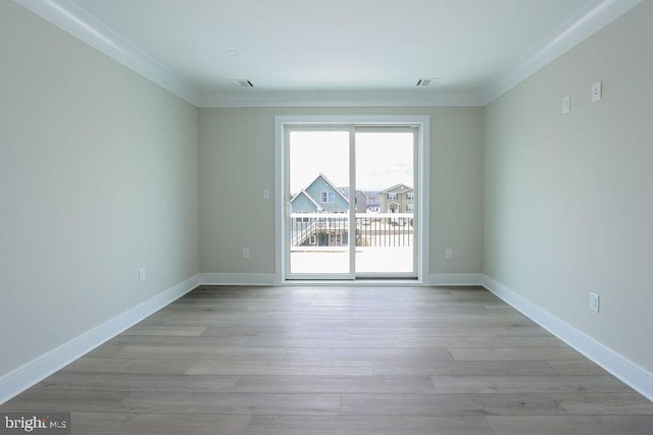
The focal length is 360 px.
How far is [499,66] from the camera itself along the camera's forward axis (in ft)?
11.8

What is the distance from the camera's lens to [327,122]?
4574 mm

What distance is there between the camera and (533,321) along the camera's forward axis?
3.27 metres

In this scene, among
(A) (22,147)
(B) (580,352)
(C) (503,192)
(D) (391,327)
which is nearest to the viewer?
(A) (22,147)

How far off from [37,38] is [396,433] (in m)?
3.04

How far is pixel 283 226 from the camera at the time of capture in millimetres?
4645

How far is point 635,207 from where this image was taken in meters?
2.14

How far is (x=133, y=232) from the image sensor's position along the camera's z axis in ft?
10.6

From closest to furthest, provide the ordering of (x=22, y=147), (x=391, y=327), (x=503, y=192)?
(x=22, y=147)
(x=391, y=327)
(x=503, y=192)

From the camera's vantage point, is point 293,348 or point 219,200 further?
point 219,200

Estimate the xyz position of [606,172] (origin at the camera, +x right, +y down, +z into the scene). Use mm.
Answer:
(1844, -296, 2379)

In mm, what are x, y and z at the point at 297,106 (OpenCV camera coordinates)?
(-363, -1389, 4512)

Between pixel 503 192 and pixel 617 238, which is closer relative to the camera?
pixel 617 238

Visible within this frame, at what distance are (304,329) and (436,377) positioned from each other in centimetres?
122

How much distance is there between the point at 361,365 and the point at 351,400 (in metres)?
0.44

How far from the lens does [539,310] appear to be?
10.6 ft

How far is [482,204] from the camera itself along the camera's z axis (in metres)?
4.55

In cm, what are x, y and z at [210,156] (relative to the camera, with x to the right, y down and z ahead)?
(-148, -78, 461)

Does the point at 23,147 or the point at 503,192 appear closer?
the point at 23,147

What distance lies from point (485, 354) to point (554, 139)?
184 centimetres

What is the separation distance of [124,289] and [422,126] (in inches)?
147

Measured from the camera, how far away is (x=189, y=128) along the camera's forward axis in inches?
171

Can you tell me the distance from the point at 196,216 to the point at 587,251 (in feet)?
13.3
